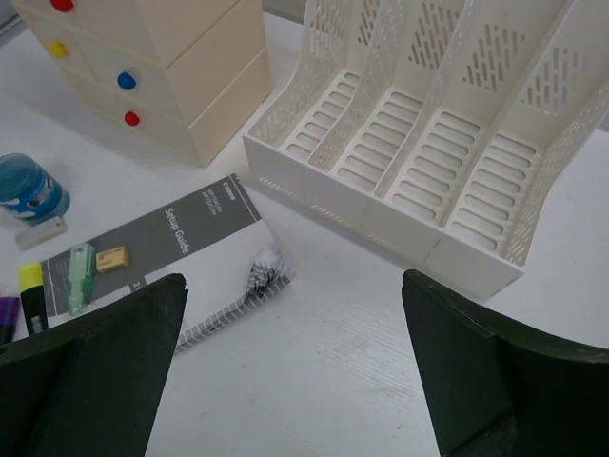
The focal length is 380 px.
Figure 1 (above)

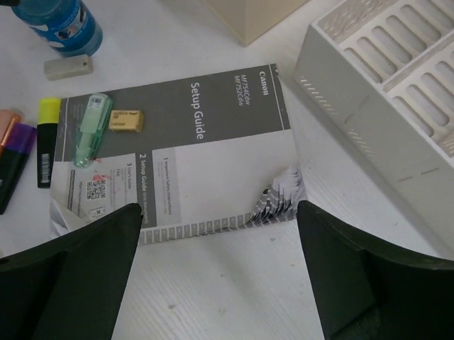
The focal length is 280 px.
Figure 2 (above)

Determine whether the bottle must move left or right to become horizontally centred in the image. right
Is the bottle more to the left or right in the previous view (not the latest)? left
